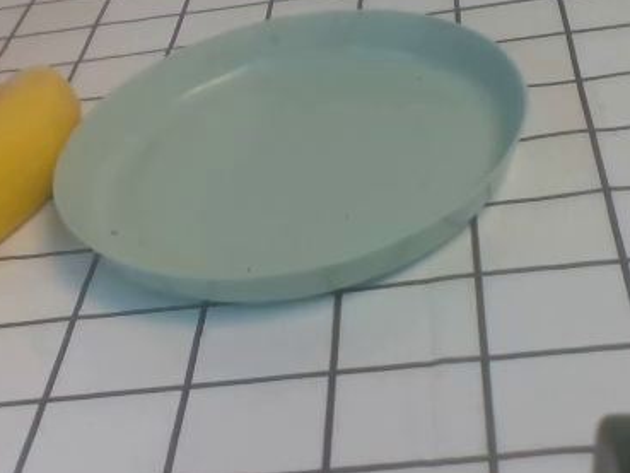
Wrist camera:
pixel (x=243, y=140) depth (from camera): 45.9 cm
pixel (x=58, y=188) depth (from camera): 42.4 cm
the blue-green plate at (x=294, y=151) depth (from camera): 44.5 cm
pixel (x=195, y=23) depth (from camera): 57.9 cm
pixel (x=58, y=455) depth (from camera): 33.3 cm
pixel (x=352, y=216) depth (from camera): 39.9 cm
